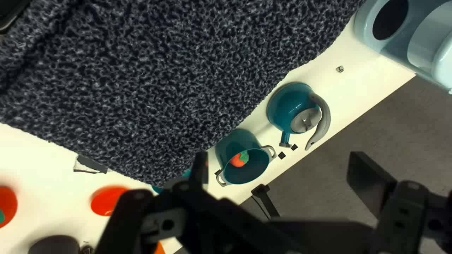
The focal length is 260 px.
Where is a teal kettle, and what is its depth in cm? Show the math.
Position in the image: (297, 108)
Edge pixels: (276, 92), (317, 141)
Size in the image = √((317 − 276)² + (141 − 92)²) = 64 px
Actual size ≈ 14.0 cm
Distance = focal length × actual size / size in the image = 260 × 14.0 / 64 = 56.9 cm
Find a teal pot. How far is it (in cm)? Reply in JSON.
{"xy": [241, 142], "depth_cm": 58.5}
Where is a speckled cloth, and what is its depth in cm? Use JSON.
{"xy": [135, 77], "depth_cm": 39.4}
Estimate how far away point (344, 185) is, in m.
1.099
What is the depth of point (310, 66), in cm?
57.4
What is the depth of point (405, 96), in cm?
112.5
